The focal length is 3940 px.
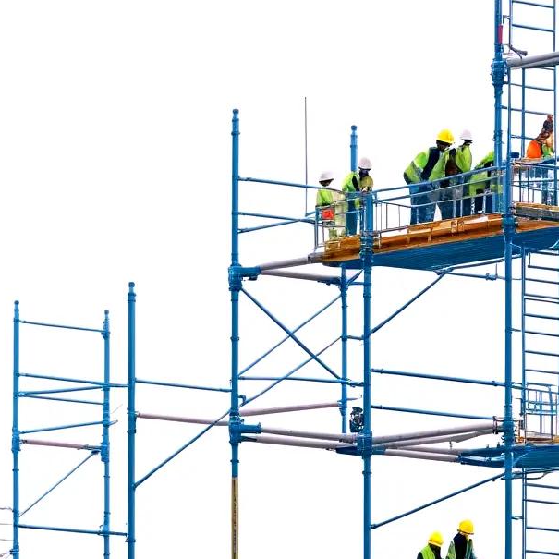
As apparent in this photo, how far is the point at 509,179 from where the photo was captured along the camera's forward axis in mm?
61946

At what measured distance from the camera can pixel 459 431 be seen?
208 ft

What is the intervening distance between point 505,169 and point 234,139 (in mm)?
6238

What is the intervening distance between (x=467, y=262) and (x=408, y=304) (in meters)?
1.37

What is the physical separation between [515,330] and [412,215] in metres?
3.46

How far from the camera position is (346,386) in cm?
7006

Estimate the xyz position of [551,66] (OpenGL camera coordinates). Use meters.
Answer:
(4.40, 3.44, -63.68)

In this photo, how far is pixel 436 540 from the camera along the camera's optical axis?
6435cm

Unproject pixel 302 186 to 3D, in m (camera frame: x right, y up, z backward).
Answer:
(0.39, 1.59, -67.13)

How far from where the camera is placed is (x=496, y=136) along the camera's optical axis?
6373 centimetres

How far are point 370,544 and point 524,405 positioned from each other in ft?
14.2

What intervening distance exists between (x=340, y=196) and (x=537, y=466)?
22.3 feet

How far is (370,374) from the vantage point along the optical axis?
6524cm

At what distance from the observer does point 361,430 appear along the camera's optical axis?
217 ft

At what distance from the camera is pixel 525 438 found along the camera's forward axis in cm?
6220

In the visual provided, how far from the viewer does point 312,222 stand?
217 ft

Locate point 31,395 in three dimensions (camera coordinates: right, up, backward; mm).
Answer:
(-4627, -2176, -73715)

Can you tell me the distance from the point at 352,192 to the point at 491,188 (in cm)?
356
